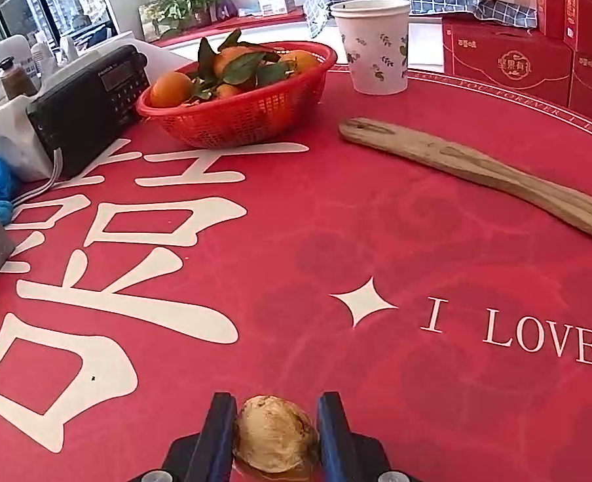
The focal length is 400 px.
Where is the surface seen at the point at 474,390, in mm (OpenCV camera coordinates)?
(68, 54, 134)

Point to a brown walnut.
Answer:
[275,441]

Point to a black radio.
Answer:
[90, 99]

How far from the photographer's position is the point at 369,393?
141 mm

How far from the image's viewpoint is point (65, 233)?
0.900ft

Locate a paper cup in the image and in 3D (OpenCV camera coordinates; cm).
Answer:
(372, 46), at (6.6, -17.0, 31.9)

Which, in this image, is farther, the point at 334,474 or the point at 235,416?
the point at 235,416

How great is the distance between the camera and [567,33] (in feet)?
3.178

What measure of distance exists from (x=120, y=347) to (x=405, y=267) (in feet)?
0.470

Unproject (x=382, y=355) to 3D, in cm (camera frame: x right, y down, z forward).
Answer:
(3.5, 4.5, 15.3)

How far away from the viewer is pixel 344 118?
32.2 cm

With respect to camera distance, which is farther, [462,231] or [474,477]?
[462,231]

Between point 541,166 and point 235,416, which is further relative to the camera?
point 541,166

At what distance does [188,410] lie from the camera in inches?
5.81

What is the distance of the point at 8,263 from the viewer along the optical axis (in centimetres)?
26.6

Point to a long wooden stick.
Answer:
(568, 207)

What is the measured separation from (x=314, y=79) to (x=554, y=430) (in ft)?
0.854

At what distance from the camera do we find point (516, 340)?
5.74 inches

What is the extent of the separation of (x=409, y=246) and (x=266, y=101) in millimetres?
147

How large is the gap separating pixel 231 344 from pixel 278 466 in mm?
82

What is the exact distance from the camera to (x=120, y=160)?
0.350 metres
